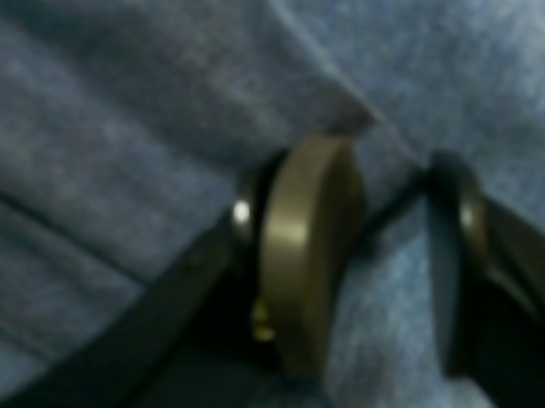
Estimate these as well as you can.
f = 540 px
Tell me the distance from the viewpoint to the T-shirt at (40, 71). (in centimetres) 12.1
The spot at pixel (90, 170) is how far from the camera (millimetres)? 122
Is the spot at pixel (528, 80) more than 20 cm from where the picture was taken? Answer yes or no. No.
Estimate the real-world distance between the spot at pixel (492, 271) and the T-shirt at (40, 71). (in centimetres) 9.8
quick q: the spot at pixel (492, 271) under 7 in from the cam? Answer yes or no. Yes.
